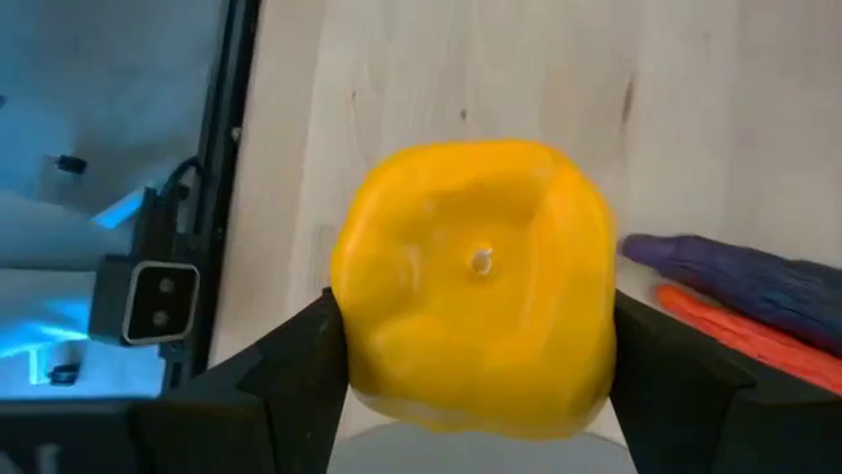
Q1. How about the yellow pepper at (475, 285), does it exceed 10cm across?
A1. Nope

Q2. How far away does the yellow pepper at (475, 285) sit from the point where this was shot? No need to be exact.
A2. 0.09m

